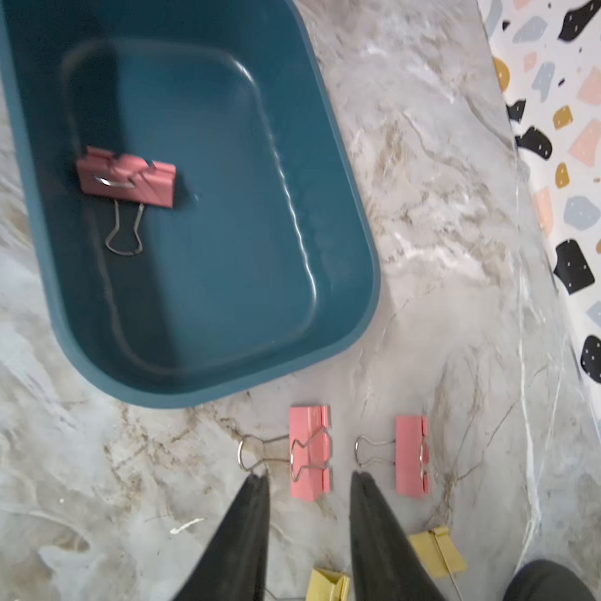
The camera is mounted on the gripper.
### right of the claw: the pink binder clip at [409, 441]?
yes

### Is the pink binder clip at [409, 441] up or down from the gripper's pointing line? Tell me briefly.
The gripper should go down.

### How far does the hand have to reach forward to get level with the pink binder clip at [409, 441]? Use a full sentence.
Only counting the approach direction, the pink binder clip at [409, 441] is forward of the fingertip plane by 115 millimetres.

